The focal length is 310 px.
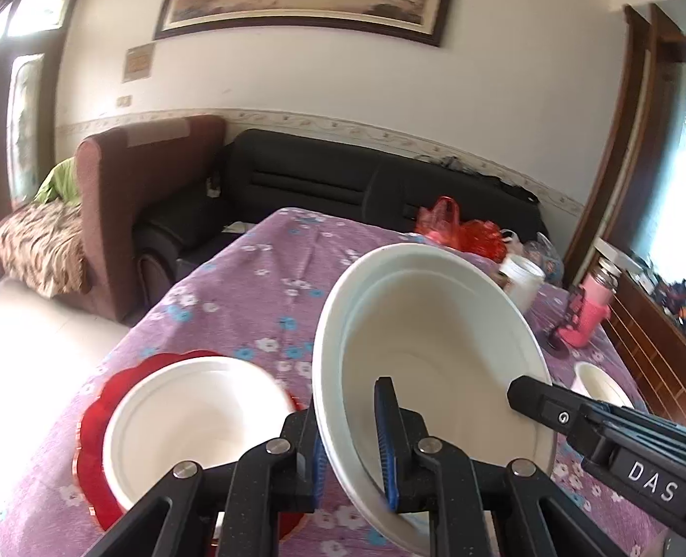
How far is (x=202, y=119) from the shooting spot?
4.690ft

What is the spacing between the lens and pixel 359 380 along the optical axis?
12.7 cm

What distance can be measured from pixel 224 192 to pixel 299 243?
1131 millimetres

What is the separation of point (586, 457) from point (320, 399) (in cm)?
9.7

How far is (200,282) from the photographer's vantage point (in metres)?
0.418

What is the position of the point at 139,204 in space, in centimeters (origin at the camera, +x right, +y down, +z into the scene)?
(-91.8, -35.6, 113.3)

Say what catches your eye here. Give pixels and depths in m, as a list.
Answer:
- scalloped red plate (101,413): 0.181 m
- purple floral table (254,289): 0.440 m
- smooth white round bowl (429,348): 0.146 m

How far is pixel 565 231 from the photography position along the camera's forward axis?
161.4cm

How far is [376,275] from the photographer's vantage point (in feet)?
0.388

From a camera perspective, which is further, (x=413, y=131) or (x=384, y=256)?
(x=413, y=131)

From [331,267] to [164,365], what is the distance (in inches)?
14.13

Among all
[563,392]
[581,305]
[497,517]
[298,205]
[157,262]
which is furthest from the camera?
[298,205]

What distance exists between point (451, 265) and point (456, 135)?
173.3 cm

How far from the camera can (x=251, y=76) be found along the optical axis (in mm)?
1516

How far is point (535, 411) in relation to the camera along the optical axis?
114 mm

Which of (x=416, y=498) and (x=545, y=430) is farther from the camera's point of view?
(x=545, y=430)

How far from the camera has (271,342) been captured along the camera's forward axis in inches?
14.16

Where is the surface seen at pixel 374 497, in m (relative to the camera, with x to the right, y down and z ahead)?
(0.009, 0.062, 0.070)
